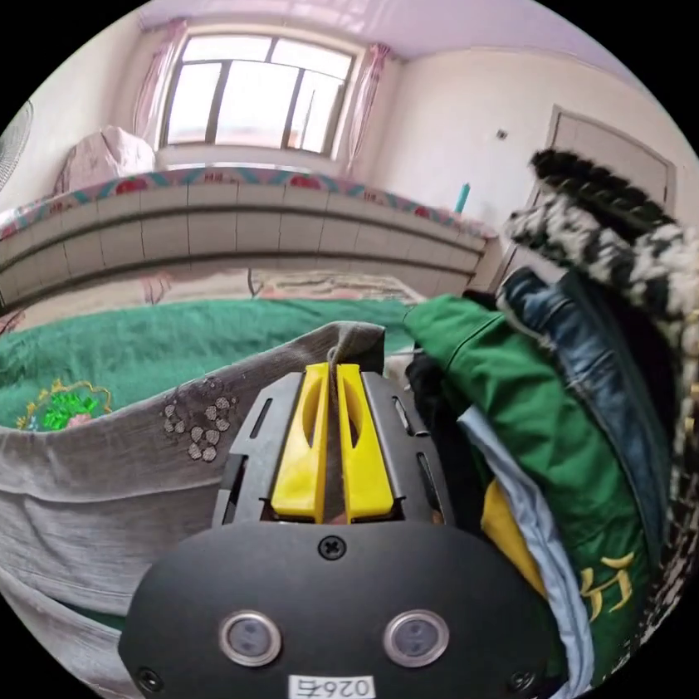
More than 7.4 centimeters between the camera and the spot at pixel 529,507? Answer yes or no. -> Yes.
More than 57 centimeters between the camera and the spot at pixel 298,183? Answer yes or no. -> Yes.
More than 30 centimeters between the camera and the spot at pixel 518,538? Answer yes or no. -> No.
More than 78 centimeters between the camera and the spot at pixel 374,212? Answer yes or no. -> Yes.
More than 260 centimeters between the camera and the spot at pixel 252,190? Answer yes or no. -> No.
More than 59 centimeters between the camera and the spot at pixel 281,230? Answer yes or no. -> Yes.
